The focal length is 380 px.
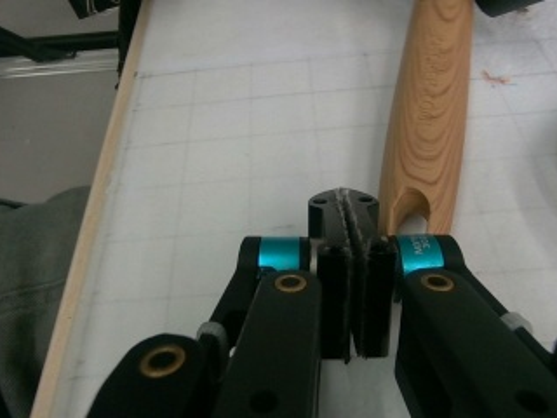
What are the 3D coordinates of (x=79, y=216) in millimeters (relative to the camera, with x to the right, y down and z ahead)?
(-113, 4, 222)

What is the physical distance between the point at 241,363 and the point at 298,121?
4.14 inches

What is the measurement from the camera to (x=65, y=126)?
110.1cm

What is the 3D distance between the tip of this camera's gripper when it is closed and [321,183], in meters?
0.020

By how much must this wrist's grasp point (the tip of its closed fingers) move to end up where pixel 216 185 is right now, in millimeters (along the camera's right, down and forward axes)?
(-36, -14, 18)

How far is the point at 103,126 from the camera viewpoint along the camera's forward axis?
3.555 ft

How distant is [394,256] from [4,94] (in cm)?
146.5

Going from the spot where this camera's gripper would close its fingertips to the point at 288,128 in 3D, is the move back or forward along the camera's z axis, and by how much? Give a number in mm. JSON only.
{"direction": "forward", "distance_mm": 29}

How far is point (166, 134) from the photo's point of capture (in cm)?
14.5

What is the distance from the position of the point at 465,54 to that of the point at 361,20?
0.064 m

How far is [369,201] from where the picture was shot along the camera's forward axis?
0.091 m

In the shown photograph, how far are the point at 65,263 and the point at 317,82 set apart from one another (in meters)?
0.162

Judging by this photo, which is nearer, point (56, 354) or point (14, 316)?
point (56, 354)

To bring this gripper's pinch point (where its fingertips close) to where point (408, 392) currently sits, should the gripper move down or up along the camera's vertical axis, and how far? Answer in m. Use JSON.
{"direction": "down", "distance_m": 0.028}

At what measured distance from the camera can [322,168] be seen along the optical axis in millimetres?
129

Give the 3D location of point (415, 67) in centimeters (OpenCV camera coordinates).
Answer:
(4.4, -4.6, 11.8)

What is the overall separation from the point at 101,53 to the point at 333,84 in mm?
1332

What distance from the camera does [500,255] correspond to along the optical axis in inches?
4.16

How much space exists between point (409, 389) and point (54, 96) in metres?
1.352

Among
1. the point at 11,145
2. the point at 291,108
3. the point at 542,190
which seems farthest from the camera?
the point at 11,145

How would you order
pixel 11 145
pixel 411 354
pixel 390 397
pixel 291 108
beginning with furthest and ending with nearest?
pixel 11 145, pixel 291 108, pixel 390 397, pixel 411 354

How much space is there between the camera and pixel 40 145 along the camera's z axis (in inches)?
42.24

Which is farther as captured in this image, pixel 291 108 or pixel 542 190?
pixel 291 108

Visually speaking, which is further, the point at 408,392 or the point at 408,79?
the point at 408,79

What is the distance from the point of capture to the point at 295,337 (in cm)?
5.6

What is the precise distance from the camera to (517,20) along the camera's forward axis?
0.521 ft

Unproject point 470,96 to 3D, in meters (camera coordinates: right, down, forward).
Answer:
(0.073, -0.043, 0.138)
